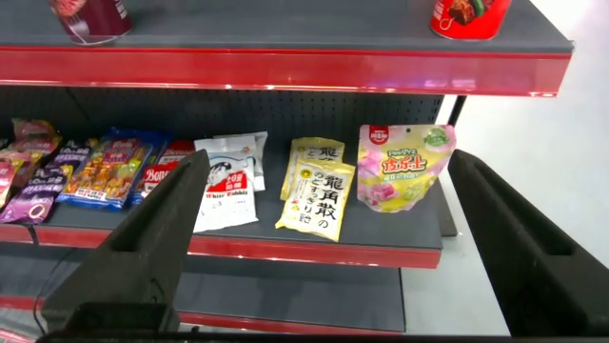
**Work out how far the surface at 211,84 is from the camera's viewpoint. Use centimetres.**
32.3

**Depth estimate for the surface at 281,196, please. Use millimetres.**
697

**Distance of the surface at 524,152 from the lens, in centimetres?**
135.9

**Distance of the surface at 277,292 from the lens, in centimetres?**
96.6

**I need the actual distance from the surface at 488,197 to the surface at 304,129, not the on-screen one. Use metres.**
0.714

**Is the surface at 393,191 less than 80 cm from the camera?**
Yes

